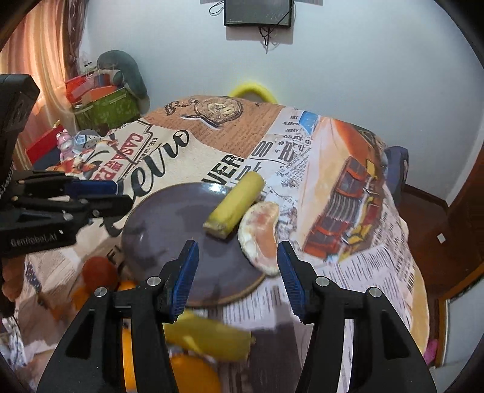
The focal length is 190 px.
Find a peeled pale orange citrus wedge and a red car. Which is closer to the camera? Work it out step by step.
Peeled pale orange citrus wedge: pixel (262, 237), depth ~ 21.5 cm
Red car: pixel (348, 193), depth ~ 28.5 cm
Depths: 21.5 < 28.5
Closer: peeled pale orange citrus wedge
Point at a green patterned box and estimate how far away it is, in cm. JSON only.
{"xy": [106, 110], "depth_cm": 103.2}
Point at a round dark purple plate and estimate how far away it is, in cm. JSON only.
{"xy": [169, 230], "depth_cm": 23.8}
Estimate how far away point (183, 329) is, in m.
0.124
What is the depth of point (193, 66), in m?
1.039
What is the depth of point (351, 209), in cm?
26.7
